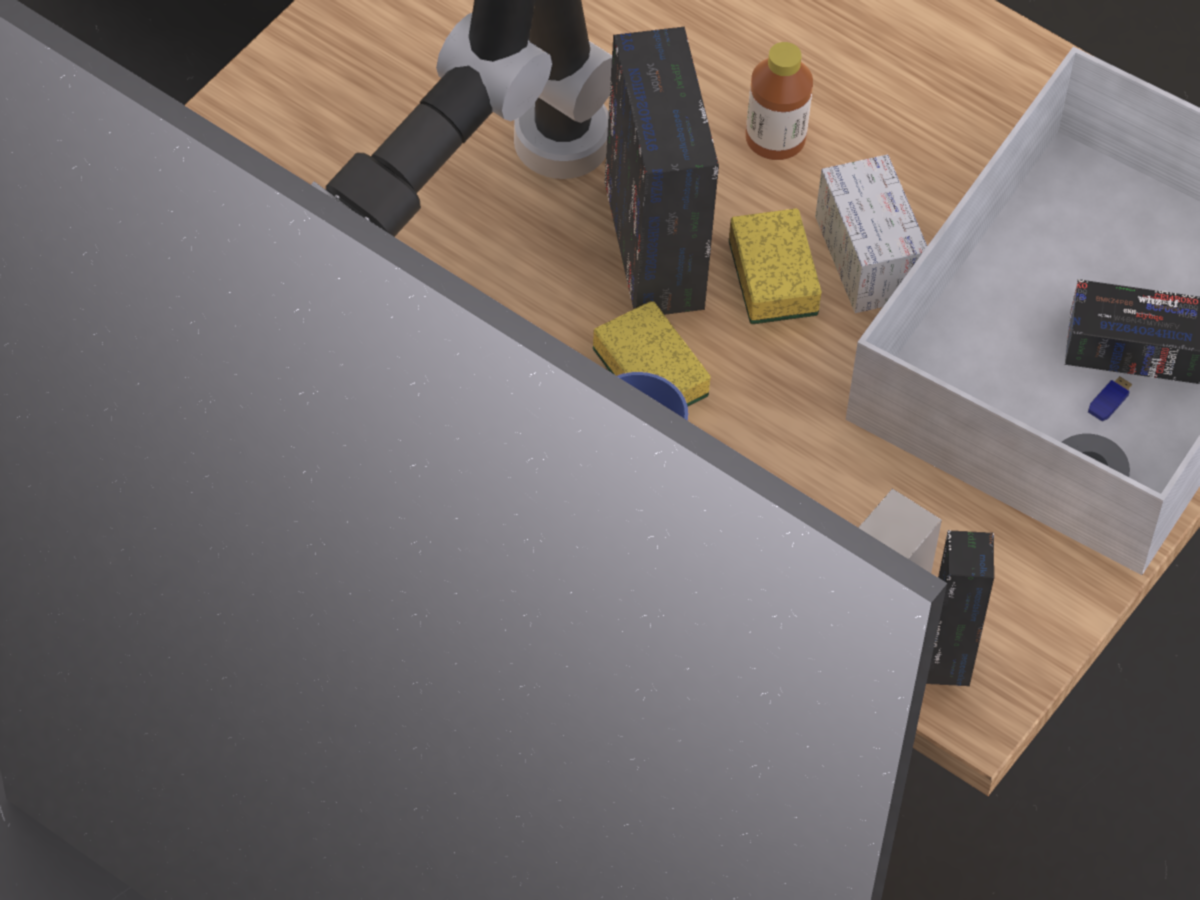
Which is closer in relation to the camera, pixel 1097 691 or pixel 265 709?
pixel 265 709

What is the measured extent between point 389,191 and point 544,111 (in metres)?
0.288

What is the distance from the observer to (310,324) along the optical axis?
2946mm

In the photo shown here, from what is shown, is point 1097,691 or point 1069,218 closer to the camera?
point 1069,218

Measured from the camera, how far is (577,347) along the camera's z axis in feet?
11.393

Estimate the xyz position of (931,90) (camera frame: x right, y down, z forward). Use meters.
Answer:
(0.316, -0.342, 3.654)

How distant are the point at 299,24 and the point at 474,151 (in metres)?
0.227

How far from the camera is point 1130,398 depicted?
11.348 feet

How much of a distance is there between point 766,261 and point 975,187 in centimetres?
20.2

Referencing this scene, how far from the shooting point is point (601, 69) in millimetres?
3483

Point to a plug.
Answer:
(1109, 399)

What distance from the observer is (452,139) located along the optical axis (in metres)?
3.317

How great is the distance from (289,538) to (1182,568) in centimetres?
146.5

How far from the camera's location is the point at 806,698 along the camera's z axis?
2.862 m

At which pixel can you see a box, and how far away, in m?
(660, 170), 3.316 m

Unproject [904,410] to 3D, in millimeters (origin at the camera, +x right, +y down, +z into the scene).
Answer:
(268, -35, 3376)

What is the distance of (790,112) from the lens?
3.543 metres

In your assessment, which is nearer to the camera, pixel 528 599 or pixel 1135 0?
pixel 528 599

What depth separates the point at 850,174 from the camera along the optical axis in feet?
11.486
